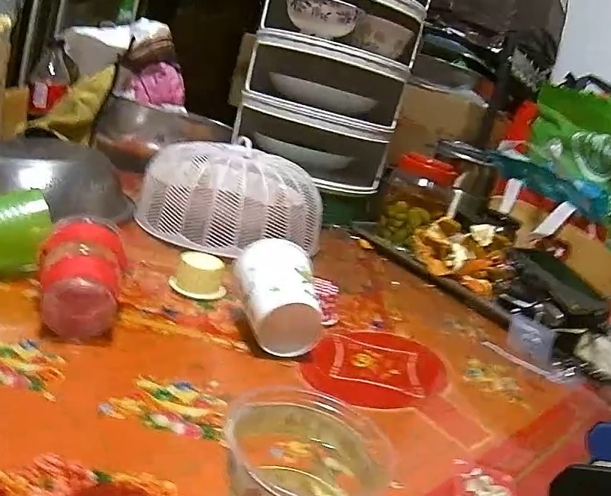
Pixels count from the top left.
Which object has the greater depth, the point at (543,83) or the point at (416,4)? The point at (543,83).
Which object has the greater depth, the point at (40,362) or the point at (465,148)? The point at (465,148).
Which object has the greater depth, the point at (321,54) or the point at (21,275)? The point at (321,54).
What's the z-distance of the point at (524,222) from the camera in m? Approx. 1.117 m.
